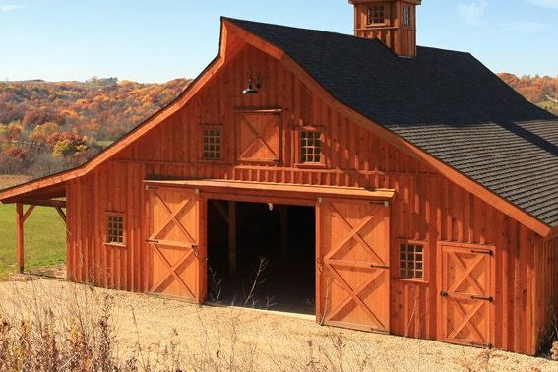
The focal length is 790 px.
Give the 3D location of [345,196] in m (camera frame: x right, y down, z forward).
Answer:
(1.40, 0.19, 17.15)

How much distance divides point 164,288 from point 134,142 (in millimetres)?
3684

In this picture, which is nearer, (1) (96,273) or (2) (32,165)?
(1) (96,273)

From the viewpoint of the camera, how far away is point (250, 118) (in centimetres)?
1831

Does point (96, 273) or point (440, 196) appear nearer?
point (440, 196)

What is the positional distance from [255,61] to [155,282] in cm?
600

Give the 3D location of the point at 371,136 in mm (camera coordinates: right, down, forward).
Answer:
(1942, -1078, 16980)

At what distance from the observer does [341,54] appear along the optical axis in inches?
796

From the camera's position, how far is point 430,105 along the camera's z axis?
68.8ft

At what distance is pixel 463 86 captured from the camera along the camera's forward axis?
26.2 m

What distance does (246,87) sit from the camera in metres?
18.3

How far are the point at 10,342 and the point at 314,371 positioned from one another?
8.34 ft

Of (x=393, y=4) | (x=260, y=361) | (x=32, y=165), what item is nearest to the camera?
(x=260, y=361)

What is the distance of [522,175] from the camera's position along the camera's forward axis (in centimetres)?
1802

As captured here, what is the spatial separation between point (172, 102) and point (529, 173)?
8.53 m

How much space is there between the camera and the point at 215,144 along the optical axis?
18.9 m

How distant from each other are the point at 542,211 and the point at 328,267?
4.56 m

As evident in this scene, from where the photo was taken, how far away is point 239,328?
16.8 meters

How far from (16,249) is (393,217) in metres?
14.0

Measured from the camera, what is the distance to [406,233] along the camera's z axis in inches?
660

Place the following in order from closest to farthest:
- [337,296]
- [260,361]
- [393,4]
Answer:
[260,361] → [337,296] → [393,4]

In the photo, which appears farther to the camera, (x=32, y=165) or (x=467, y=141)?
(x=32, y=165)

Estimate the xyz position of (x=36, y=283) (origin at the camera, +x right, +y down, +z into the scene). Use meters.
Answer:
(-6.07, 2.43, 19.79)
